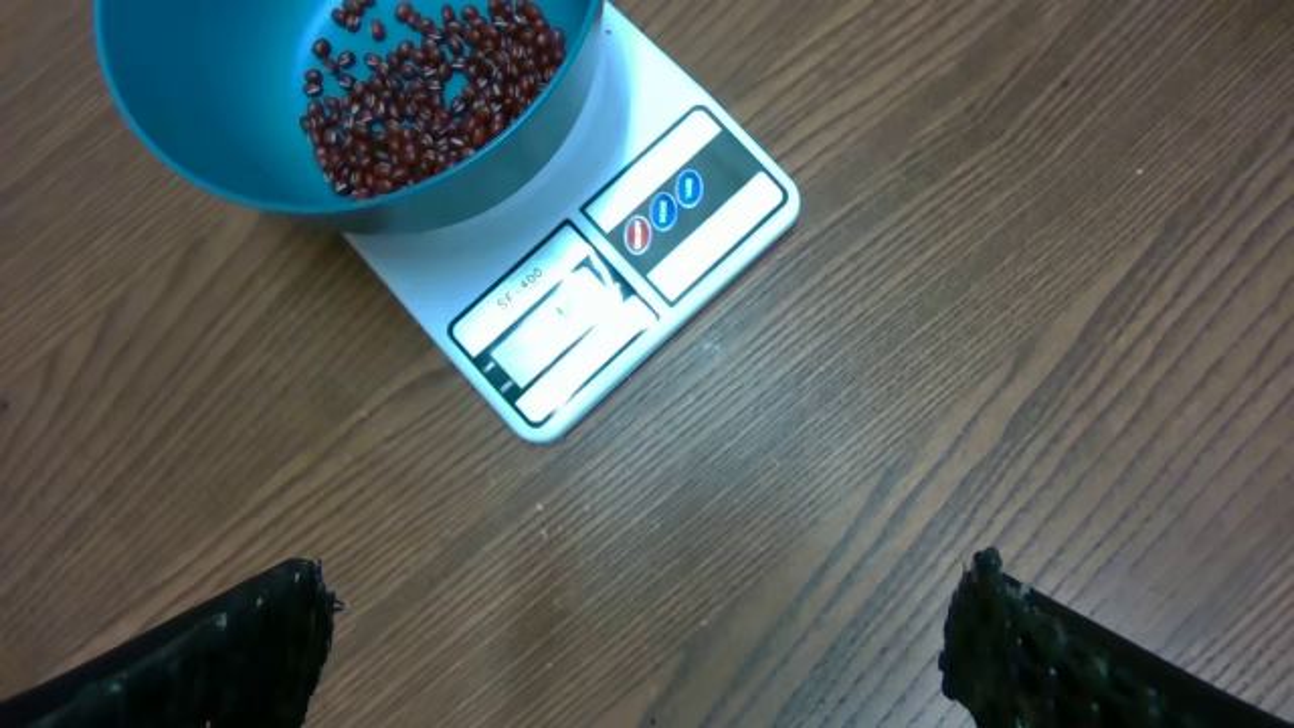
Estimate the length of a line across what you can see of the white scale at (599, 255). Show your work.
Actual span ≈ 15.1 cm
Edges: (440, 349), (714, 103)
Apparent span = √((714 − 440)² + (349 − 103)²) = 368 px
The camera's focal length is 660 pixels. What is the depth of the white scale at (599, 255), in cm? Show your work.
Distance from the camera = focal length × actual span / apparent span = 660 × 15.1 / 368 = 27.1 cm
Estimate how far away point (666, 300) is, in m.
0.27
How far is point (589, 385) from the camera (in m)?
0.26
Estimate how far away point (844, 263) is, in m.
0.28
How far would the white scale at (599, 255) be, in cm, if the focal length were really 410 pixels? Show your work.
Distance from the camera = focal length × actual span / apparent span = 410 × 15.1 / 368 = 16.8 cm
